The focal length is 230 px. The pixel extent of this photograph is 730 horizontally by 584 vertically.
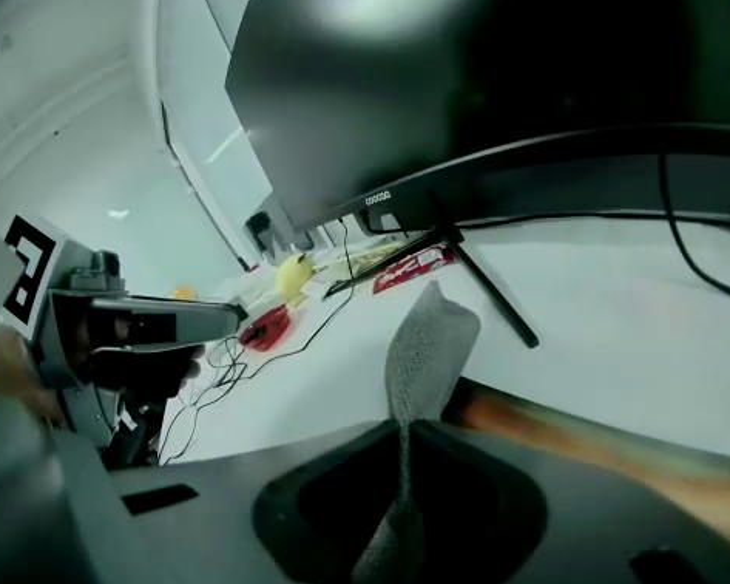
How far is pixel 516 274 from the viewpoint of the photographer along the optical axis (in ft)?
0.666

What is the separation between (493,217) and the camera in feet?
1.031

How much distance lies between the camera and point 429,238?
1.038 feet

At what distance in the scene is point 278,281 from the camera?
486 millimetres

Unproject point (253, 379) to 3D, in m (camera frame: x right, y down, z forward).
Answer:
(-0.157, 0.117, 0.301)

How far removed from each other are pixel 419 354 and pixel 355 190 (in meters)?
0.222

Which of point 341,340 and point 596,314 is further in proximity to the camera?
point 341,340

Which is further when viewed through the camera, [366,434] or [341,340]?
[341,340]

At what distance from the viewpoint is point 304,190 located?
1.225ft

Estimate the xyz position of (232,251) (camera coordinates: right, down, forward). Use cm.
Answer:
(-151.4, -47.4, 253.2)

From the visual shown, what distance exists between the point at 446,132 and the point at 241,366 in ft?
1.333

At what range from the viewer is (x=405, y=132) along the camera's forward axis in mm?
178

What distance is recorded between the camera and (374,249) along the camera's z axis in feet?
1.351

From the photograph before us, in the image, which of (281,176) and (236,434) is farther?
(281,176)

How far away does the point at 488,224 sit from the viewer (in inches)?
12.84

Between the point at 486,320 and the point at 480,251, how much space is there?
135 millimetres

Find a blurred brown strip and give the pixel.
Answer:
(630, 470)

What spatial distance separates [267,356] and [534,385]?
0.338 metres
